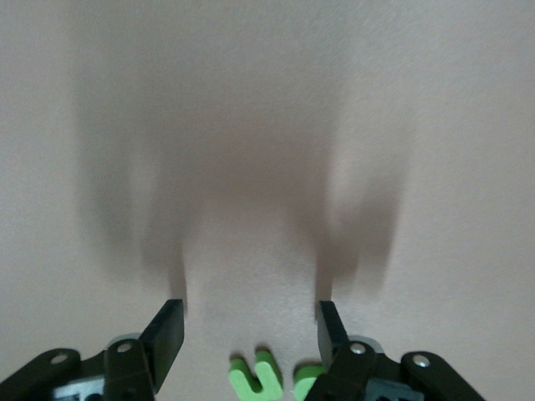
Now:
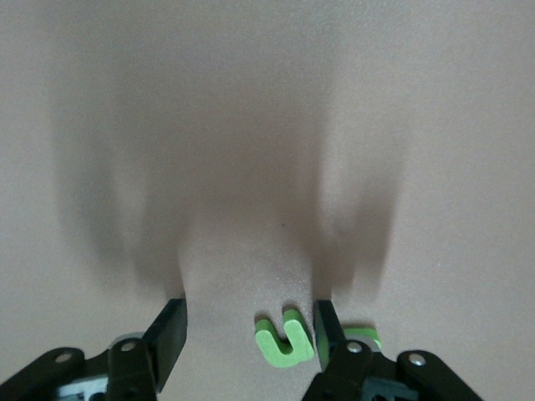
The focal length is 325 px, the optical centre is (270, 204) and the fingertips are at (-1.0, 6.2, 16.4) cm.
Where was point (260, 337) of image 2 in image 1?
[233, 376]
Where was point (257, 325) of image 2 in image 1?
[231, 364]
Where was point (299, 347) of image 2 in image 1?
[269, 387]
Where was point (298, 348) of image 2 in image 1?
[268, 388]
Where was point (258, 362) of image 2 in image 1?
[232, 397]
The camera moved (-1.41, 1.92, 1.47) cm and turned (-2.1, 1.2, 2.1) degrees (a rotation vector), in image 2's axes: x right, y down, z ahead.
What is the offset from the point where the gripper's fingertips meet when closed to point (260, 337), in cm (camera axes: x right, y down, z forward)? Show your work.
Same point in image 1: (233, 376)
Lens distortion: small
Without the rotation = (233, 376) rotated by (2.1, -1.2, -2.1) degrees = (233, 363)
Shift in x = 233 − 260 = -27 px
Pixels from centre = 233 − 270 = -37 px
Depth = (focal length × move right − pixels from centre × move ahead) ÷ shift = (325 × (-1.41) − (-37) × 1.47) ÷ (-27) = (-458.25 − (-54.39)) ÷ (-27) = -403.86 ÷ (-27) = 15.0 cm
Right of the camera = (x − centre x) × depth ÷ focal length = (260 − 270) × 15.0 ÷ 325 = -0.5 cm
Down from the camera = (y − centre y) × depth ÷ focal length = (337 − 204) × 15.0 ÷ 325 = 6.1 cm
Offset = (right, down, depth) − fingertips = (-0.5, 6.1, 15.0) − (-1.0, 6.2, 16.4) = (0.5, -0.1, -1.4) cm
Would closing now pinch that exact spot? yes
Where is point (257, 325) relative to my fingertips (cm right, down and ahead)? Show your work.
Same point in image 1: (231, 364)
Lens distortion: small
Without the rotation = (231, 364) rotated by (2.1, -1.2, -2.1) degrees = (230, 351)
Shift in x = 230 − 257 = -27 px
Pixels from centre = 230 − 270 = -40 px
Depth = (focal length × move right − pixels from centre × move ahead) ÷ shift = (325 × (-1.41) − (-40) × 1.47) ÷ (-27) = (-458.25 − (-58.8)) ÷ (-27) = -399.45 ÷ (-27) = 14.8 cm
Right of the camera = (x − centre x) × depth ÷ focal length = (257 − 270) × 14.8 ÷ 325 = -0.6 cm
Down from the camera = (y − centre y) × depth ÷ focal length = (325 − 204) × 14.8 ÷ 325 = 5.5 cm
Offset = (right, down, depth) − fingertips = (-0.6, 5.5, 14.8) − (-1.0, 6.2, 16.4) = (0.4, -0.7, -1.6) cm
Would closing now pinch that exact spot? yes
